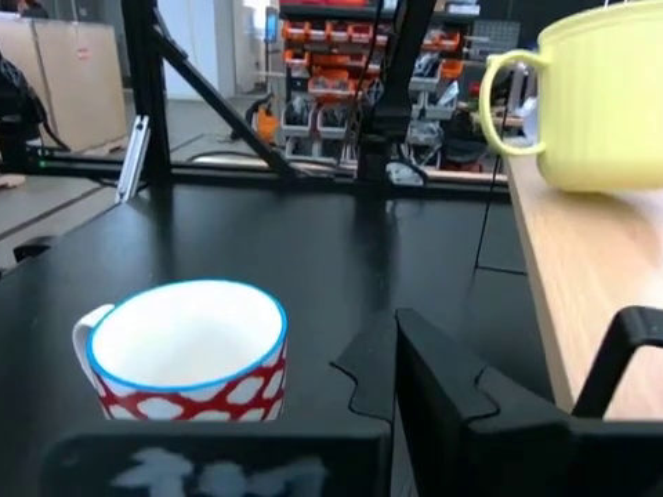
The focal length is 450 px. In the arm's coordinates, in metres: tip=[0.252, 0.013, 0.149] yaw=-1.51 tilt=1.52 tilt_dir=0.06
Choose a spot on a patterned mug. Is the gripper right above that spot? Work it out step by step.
Patterned mug: at (178, 347)
Going straight down, the gripper lands: below the image
Gap right in the image ≈ -0.094 m
Gap up in the image ≈ 0.093 m
Image right, in the arm's axes = (cos(yaw), sin(yaw)) = (cos(-1.51), sin(-1.51)) = (0.061, -0.998)
Image up, in the arm's axes = (-sin(yaw), cos(yaw)) = (0.998, 0.061)
Move = gap right × image right + gap up × image up = -0.094 × (0.061, -0.998) + 0.093 × (0.998, 0.061) = (0.087, 0.099) m
New position = tip + move = (0.252, 0.013) + (0.087, 0.099) = (0.339, 0.112) m
Distance to move = √(0.087² + 0.099²) = 0.132 m
Lined up (within 0.02 m)? 0.132 ≥ 0.02, so no
